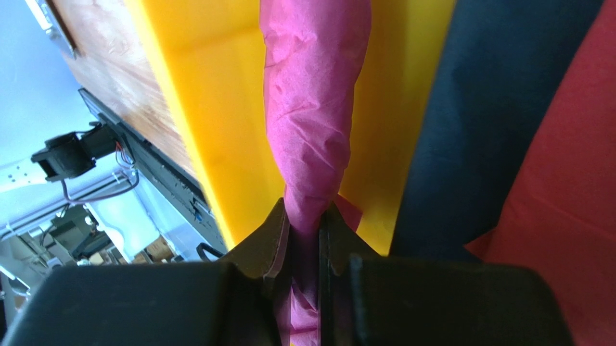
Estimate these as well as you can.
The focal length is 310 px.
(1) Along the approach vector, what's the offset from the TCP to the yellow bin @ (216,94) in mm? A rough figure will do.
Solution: 9 mm.
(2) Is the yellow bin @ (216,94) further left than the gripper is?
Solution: Yes.
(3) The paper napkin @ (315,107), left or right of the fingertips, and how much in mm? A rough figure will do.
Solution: 4 mm to the right.
